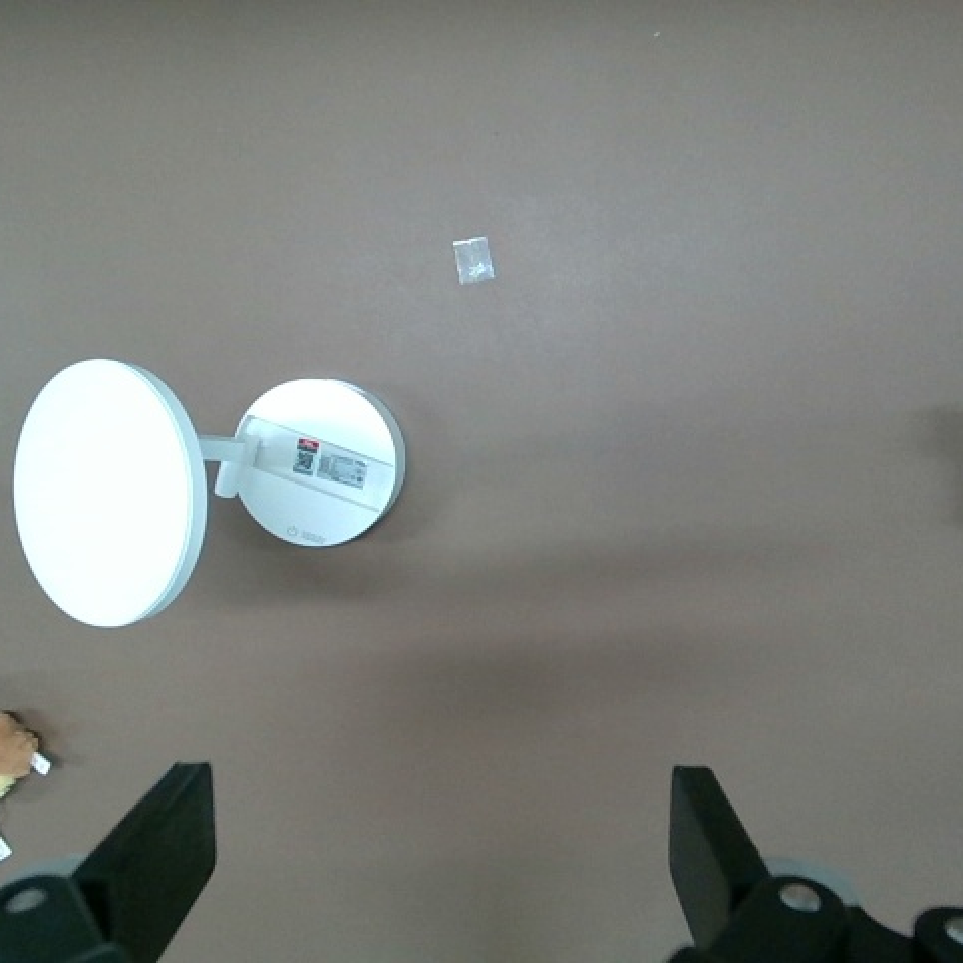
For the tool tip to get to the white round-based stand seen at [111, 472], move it 0.154 m left, 0.055 m up and 0.173 m forward.
